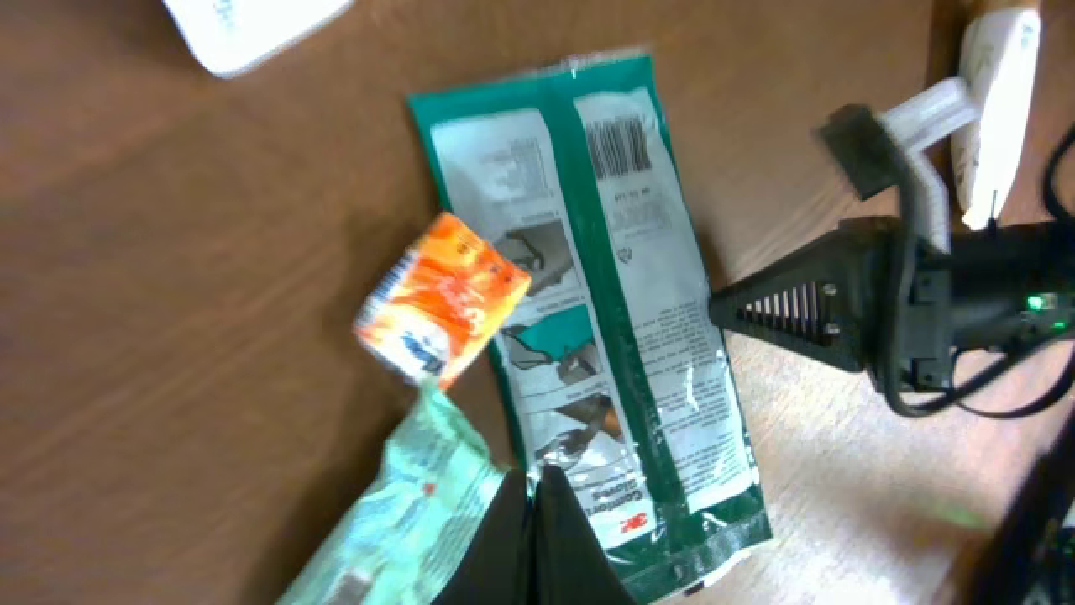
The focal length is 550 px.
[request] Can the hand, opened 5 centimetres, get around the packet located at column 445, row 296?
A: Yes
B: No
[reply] B
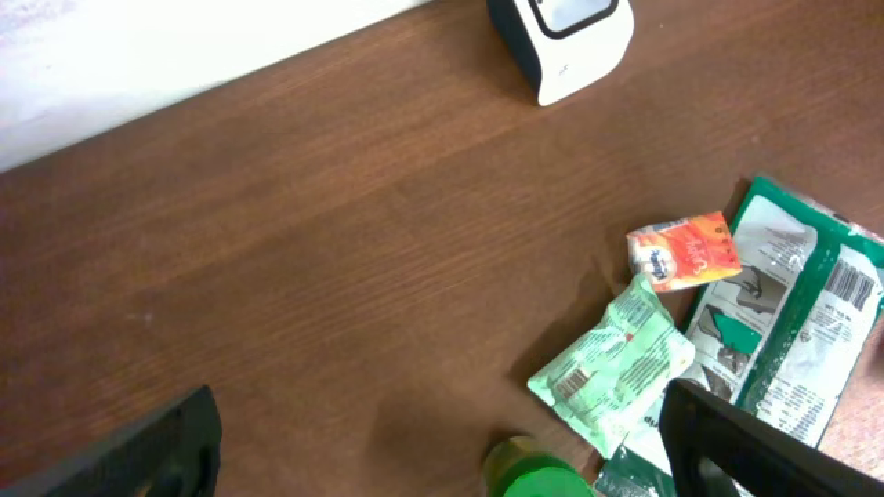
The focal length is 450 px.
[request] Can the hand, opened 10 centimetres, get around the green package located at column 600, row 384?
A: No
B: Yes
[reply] B
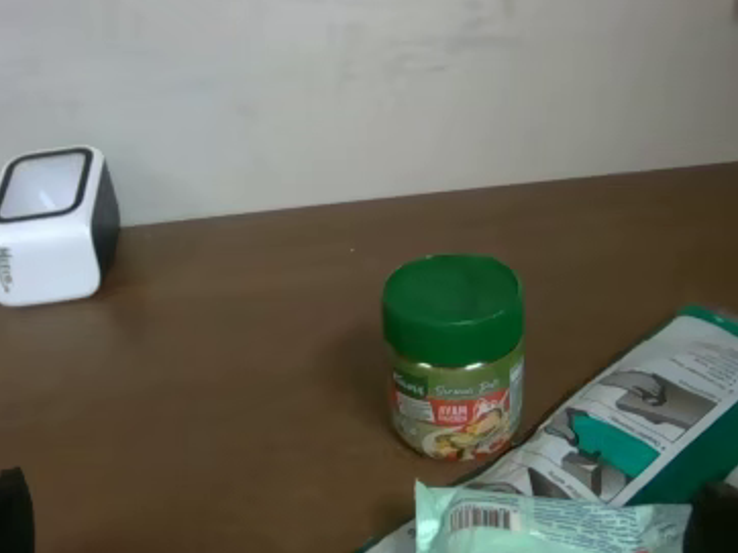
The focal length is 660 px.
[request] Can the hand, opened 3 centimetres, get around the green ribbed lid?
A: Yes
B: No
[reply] B
